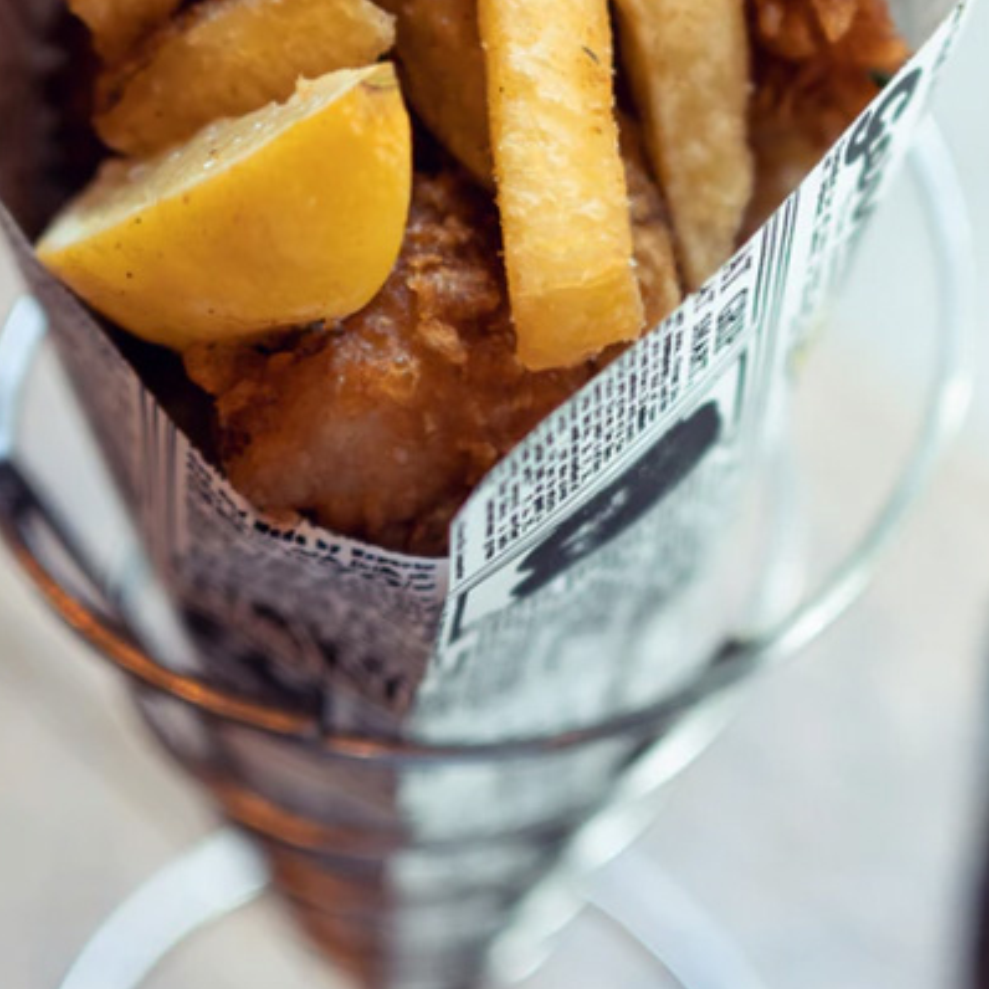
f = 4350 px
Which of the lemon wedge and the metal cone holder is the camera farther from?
The metal cone holder lies farther out.

